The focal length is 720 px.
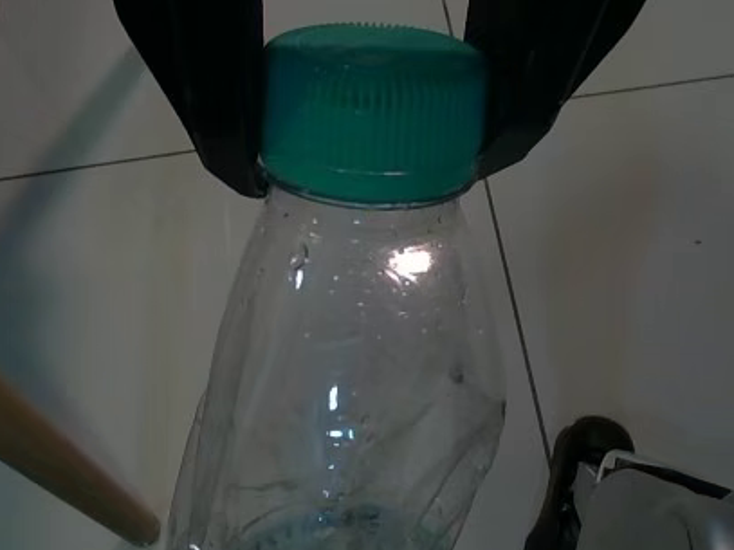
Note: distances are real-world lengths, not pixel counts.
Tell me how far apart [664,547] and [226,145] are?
28.9cm

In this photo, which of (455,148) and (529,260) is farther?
(529,260)

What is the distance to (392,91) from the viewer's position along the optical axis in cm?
8.3

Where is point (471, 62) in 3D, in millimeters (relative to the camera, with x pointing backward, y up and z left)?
(-88, 26, -13)

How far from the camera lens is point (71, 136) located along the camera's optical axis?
745 millimetres

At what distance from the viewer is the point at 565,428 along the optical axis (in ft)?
1.924

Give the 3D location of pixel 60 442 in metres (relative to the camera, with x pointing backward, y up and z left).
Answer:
(-0.371, -0.090, 0.164)

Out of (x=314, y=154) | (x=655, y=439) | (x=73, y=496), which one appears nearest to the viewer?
(x=314, y=154)

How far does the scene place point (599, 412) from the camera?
598mm

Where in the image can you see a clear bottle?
[341,451]

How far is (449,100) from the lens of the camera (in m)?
0.086

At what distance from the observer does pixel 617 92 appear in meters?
0.733

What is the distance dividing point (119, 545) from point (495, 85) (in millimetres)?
526

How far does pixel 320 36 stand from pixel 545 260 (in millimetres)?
585

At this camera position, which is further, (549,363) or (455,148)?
(549,363)

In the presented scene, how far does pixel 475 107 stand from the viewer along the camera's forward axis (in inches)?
3.55

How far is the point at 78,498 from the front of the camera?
418 mm

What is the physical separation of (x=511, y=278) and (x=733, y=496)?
34.8 cm
